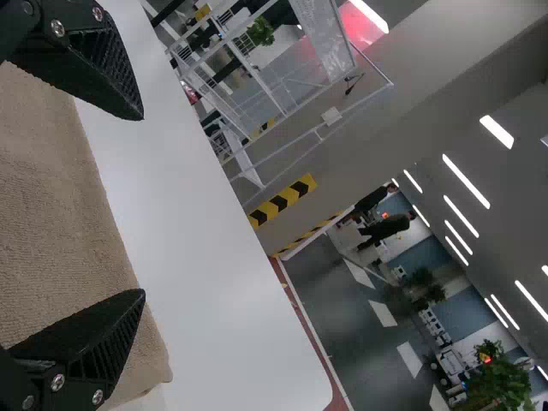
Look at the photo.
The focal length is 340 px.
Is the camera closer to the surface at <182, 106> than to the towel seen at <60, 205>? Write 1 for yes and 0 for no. 0
